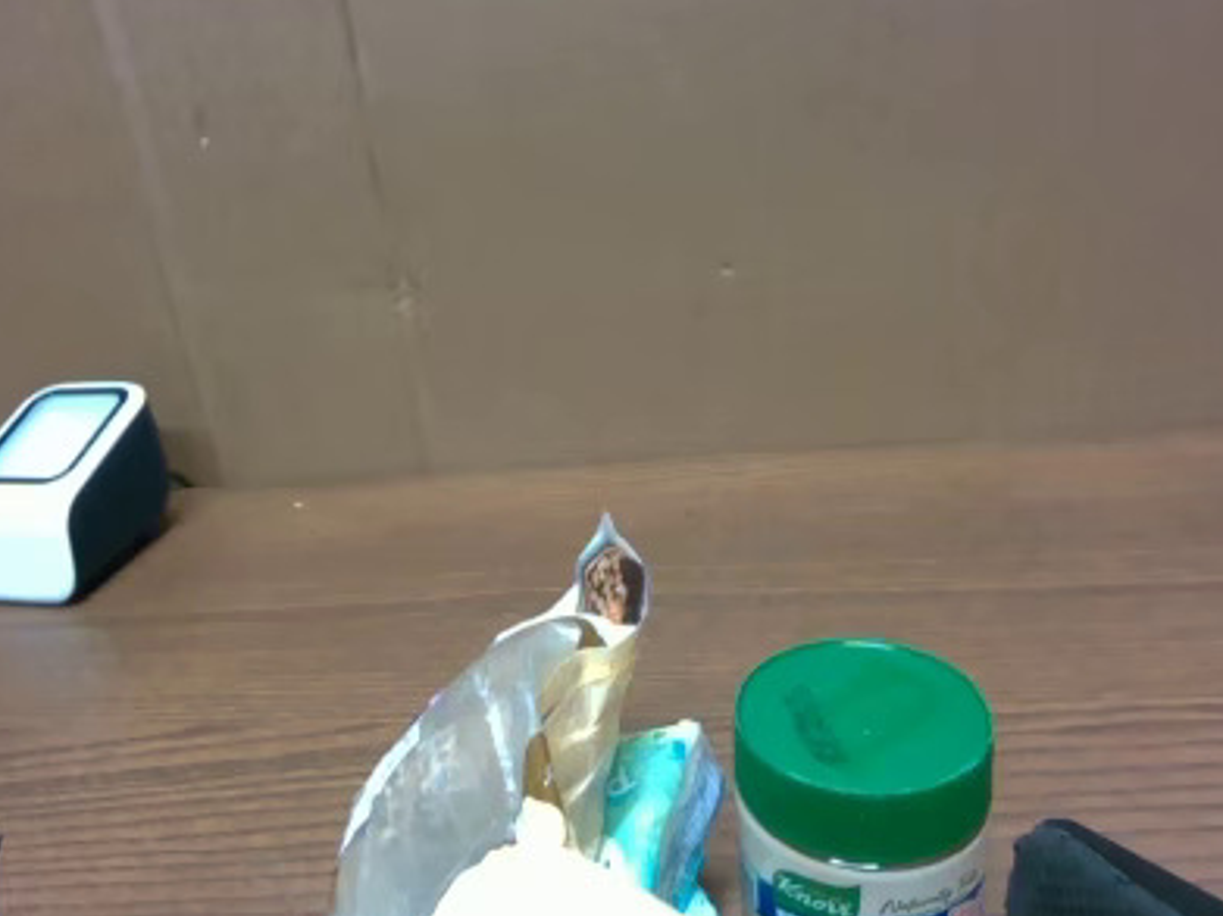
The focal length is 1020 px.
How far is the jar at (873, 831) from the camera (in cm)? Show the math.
Actual span ≈ 5.8 cm
Opposite edges: (742, 831), (980, 831)
Span in the image = 980 − 742 = 238 px
Distance = focal length × actual span ÷ span in the image = 1020 × 5.8 ÷ 238 = 24.9 cm
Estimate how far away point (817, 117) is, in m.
0.540
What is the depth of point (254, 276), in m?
0.627
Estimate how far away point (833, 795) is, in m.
0.243
